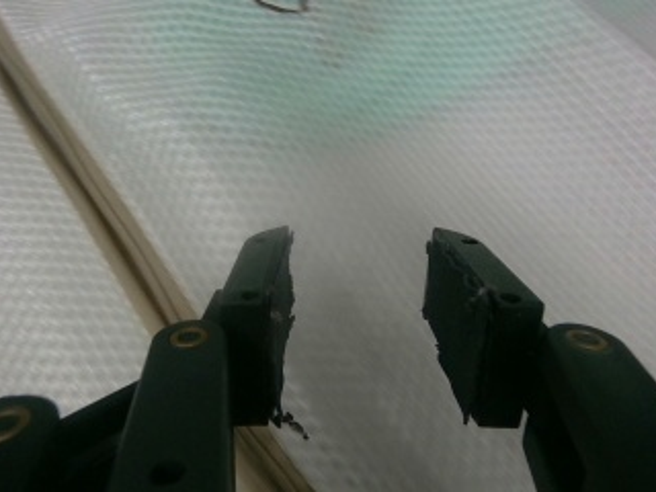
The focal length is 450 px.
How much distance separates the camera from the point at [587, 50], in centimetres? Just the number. 17.5
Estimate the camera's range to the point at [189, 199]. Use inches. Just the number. 5.9
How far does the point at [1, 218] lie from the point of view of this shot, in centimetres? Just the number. 14.9
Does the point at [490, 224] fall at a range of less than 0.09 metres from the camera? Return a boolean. false
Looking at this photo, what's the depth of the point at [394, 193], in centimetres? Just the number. 15.8
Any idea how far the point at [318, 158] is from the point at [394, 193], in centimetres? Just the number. 3.0
